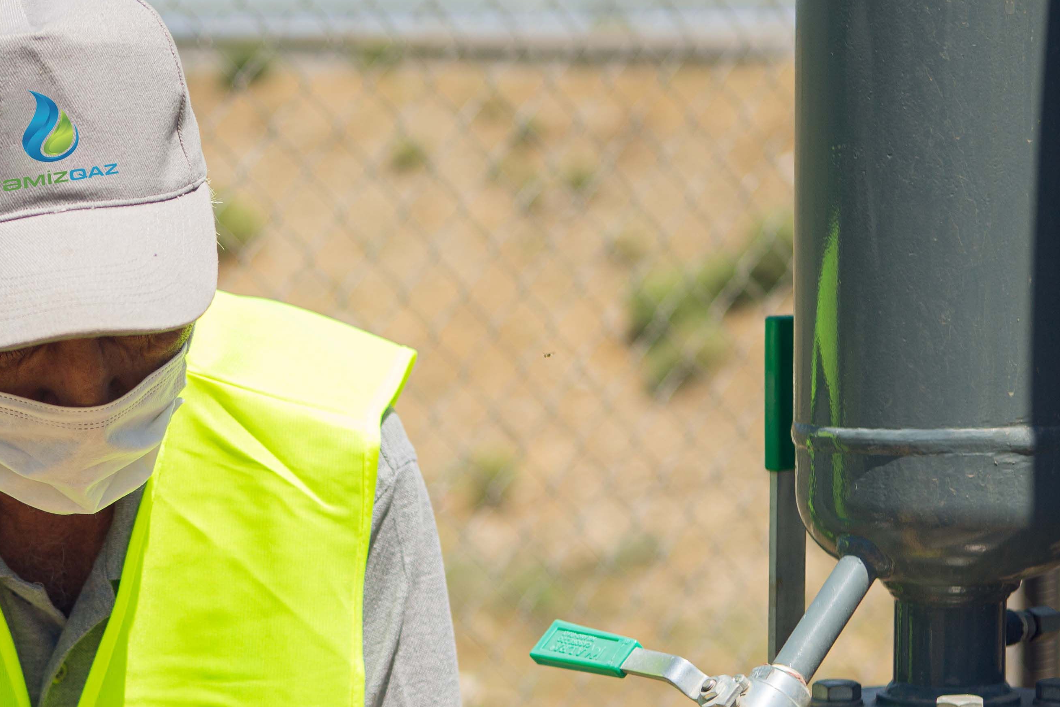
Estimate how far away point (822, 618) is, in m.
2.540
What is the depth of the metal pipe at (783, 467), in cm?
265.4
